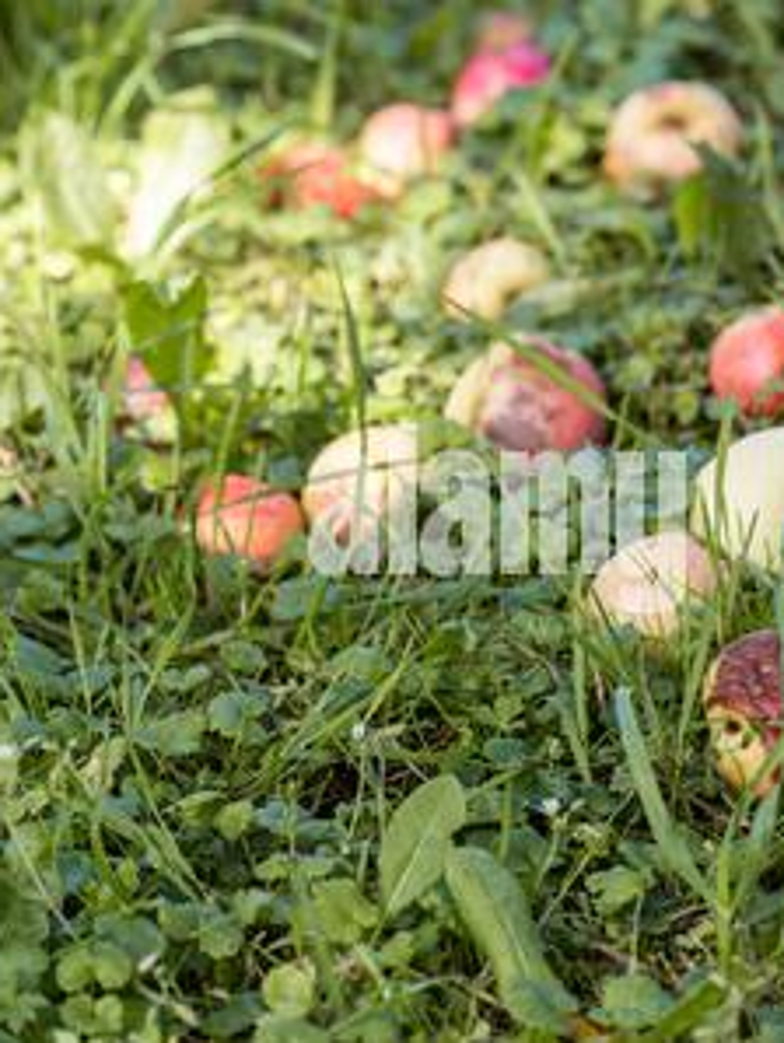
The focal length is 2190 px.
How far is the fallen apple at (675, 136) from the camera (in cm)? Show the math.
Edge pixels: (602, 166), (732, 106)
Physical size ≈ 26.2 cm
Size in pixels = √((732 − 602)² + (166 − 106)²) = 143 px
Distance = focal length × physical size ÷ size in pixels = 2190 × 26.2 ÷ 143 = 401.2 cm
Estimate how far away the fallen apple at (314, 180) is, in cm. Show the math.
Edge pixels: (281, 194), (380, 194)
Physical size ≈ 18.2 cm
Size in pixels = 380 − 281 = 99 px
Distance = focal length × physical size ÷ size in pixels = 2190 × 18.2 ÷ 99 = 402.6 cm
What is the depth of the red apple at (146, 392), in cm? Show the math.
Edge pixels: (137, 356), (137, 421)
Physical size ≈ 9.9 cm
Size in pixels = 421 − 356 = 65 px
Distance = focal length × physical size ÷ size in pixels = 2190 × 9.9 ÷ 65 = 333.6 cm
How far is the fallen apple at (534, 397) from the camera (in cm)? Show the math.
Edge pixels: (447, 401), (606, 400)
Physical size ≈ 23.2 cm
Size in pixels = √((606 − 447)² + (401 − 400)²) = 159 px
Distance = focal length × physical size ÷ size in pixels = 2190 × 23.2 ÷ 159 = 319.5 cm
